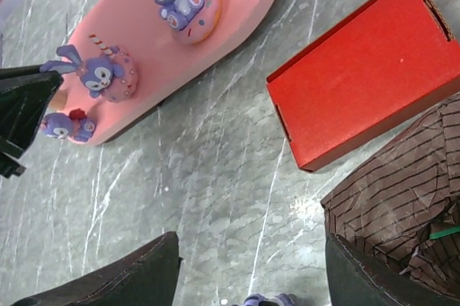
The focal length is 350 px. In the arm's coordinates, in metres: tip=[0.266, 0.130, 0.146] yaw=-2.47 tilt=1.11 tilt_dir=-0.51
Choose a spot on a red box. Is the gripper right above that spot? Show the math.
Red box: pixel (392, 60)
Going straight down, the gripper lands at: (372, 238)
Error right in the image ≈ 0.027 m
Error up in the image ≈ 0.118 m
Image right, in the arm's axes = (cos(yaw), sin(yaw)) = (cos(-2.47), sin(-2.47)) = (-0.783, -0.622)
Image up, in the arm's axes = (-sin(yaw), cos(yaw)) = (0.622, -0.783)
Move = error right × image right + error up × image up = 0.027 × (-0.783, -0.622) + 0.118 × (0.622, -0.783) = (0.052, -0.109) m
New position = tip + move = (0.266, 0.130) + (0.052, -0.109) = (0.318, 0.021) m
Length of the move = √(0.052² + (-0.109)²) = 0.121 m
Lined up (within 0.02 m)? 0.121 ≥ 0.02, so no
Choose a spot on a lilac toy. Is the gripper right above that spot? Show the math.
Lilac toy: pixel (181, 2)
Going straight down, the gripper lands at: (372, 238)
Error right in the image ≈ -0.141 m
Error up in the image ≈ 0.208 m
Image right, in the arm's axes = (cos(yaw), sin(yaw)) = (cos(-2.47), sin(-2.47)) = (-0.783, -0.622)
Image up, in the arm's axes = (-sin(yaw), cos(yaw)) = (0.622, -0.783)
Move = error right × image right + error up × image up = -0.141 × (-0.783, -0.622) + 0.208 × (0.622, -0.783) = (0.240, -0.075) m
New position = tip + move = (0.266, 0.130) + (0.240, -0.075) = (0.506, 0.055) m
Length of the move = √(0.240² + (-0.075)²) = 0.251 m
Lined up (within 0.02 m)? 0.251 ≥ 0.02, so no
